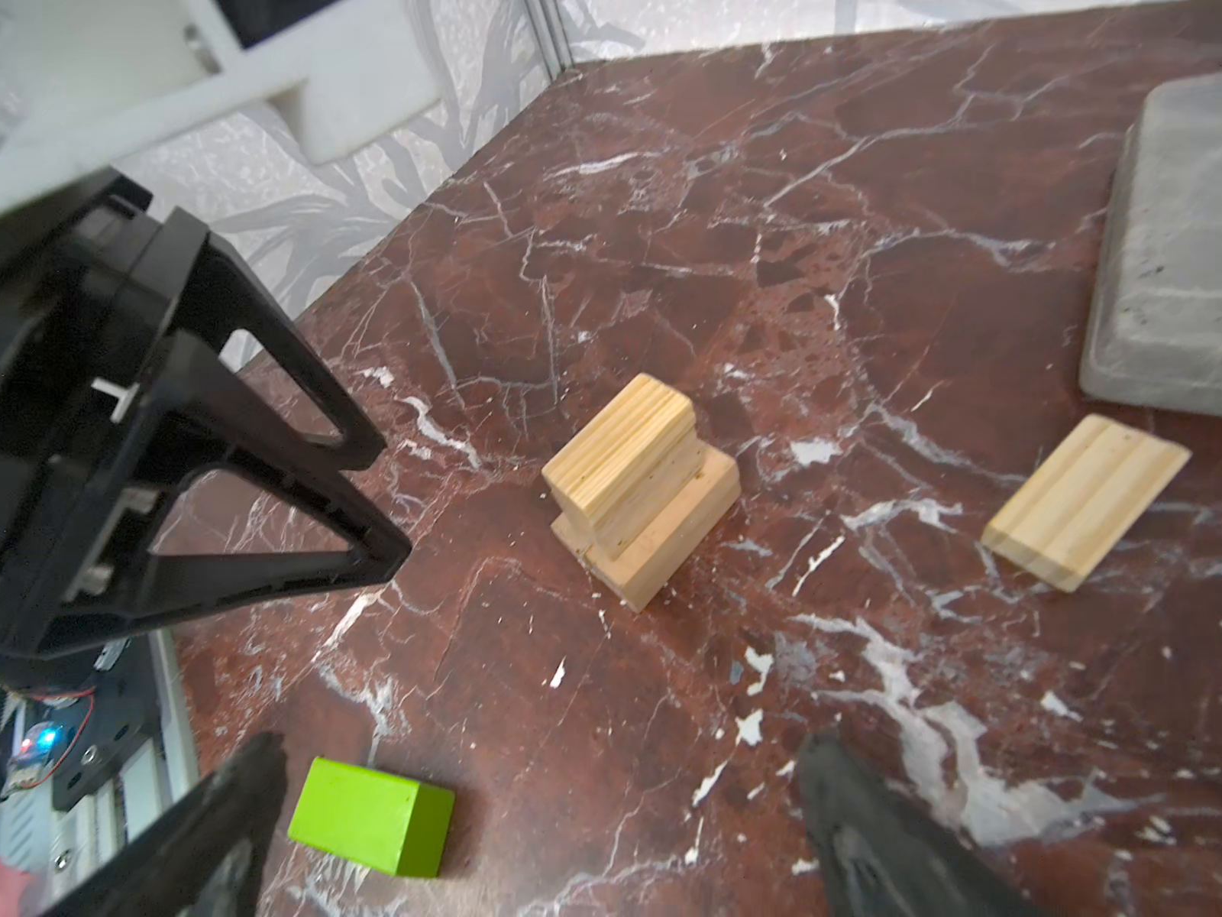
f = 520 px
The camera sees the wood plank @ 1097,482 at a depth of 18.5 cm.
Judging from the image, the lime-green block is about 6.6 cm long.
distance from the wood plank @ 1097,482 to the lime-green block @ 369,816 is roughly 30.0 cm
